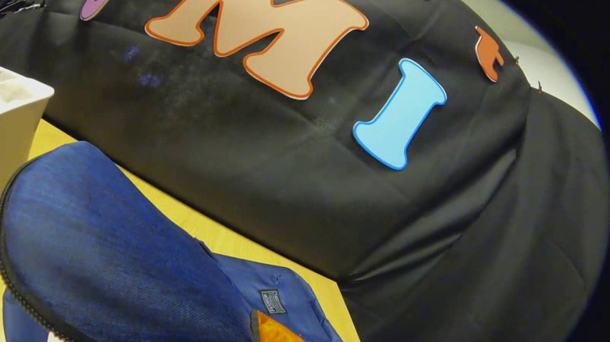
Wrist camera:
> In this image, which is closer: point 295,254 or point 285,302? Tell me briefly.
Point 285,302 sits closer.
> please estimate depth for point 355,185
Report lengths in cm. Tell me briefly.
54 centimetres.
> Point 295,254 is how far from point 355,185 (cm)? Tell me briefly.
About 24 centimetres, straight-line.
> Depth to point 385,95, please. Report lengths in cm. Tell me briefly.
About 50 centimetres from the camera.
> Report the depth value at point 415,87. Report lengths in cm. Tell me briefly.
Maybe 50 centimetres.
> What's the range from the camera to point 301,130 (cm)? Tell me briefly.
Roughly 48 centimetres from the viewpoint.
